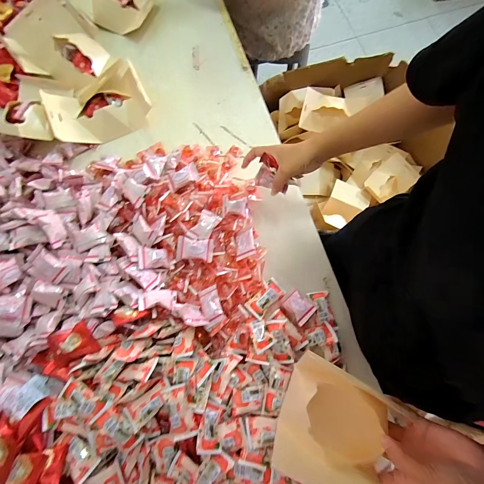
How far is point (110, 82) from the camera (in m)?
0.565
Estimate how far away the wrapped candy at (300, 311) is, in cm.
48.6
